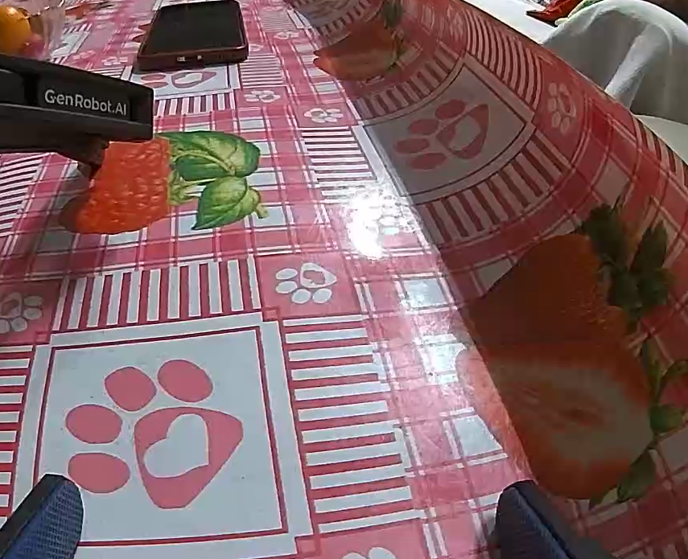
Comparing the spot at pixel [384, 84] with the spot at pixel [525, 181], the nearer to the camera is the spot at pixel [525, 181].
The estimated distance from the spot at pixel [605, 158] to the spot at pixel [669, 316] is 0.053 meters.
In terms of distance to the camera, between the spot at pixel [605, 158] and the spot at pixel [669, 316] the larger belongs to the spot at pixel [605, 158].
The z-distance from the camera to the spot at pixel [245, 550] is 0.097 meters.
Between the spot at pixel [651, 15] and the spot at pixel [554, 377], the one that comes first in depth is the spot at pixel [554, 377].
